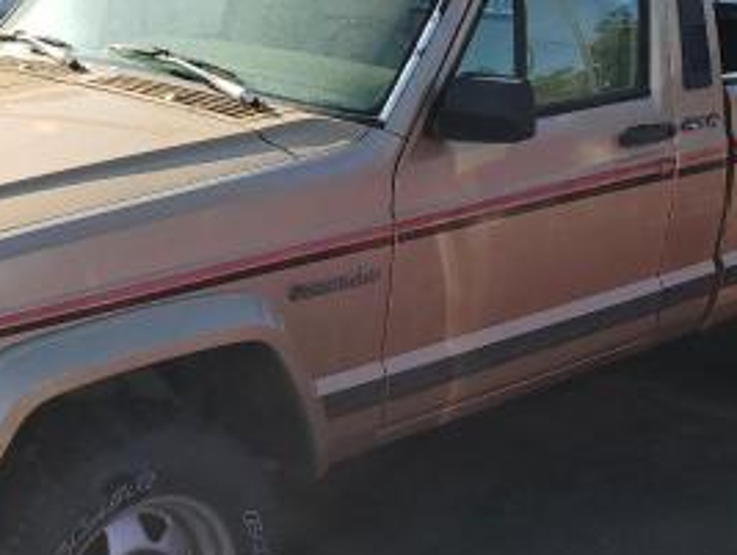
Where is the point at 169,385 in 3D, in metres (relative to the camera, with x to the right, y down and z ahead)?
(-0.44, 0.24, 3.05)

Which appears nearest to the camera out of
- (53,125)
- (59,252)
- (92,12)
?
(59,252)

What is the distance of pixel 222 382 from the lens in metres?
3.12

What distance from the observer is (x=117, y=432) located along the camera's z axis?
2.80 metres

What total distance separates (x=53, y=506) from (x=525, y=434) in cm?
259

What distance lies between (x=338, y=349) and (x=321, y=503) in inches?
49.3

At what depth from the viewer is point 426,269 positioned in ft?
11.1

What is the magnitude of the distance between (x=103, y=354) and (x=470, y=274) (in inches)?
44.9

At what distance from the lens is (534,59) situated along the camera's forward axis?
12.2 feet

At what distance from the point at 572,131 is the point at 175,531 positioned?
1.51 metres

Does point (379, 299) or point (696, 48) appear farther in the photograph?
point (696, 48)

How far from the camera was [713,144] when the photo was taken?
4.21 metres

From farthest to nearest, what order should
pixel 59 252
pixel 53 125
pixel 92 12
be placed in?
pixel 92 12
pixel 53 125
pixel 59 252

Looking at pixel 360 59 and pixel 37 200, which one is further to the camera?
pixel 360 59

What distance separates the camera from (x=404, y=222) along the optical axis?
328 cm

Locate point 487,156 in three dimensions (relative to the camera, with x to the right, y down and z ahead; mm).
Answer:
(289, -297, 3460)

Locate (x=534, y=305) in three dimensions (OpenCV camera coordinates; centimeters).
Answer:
(44, 7, 375)

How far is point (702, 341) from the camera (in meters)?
6.10

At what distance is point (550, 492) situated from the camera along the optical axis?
4.55m

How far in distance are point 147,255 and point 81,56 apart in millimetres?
1180

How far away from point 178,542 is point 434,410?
2.67ft

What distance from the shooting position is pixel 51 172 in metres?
2.88
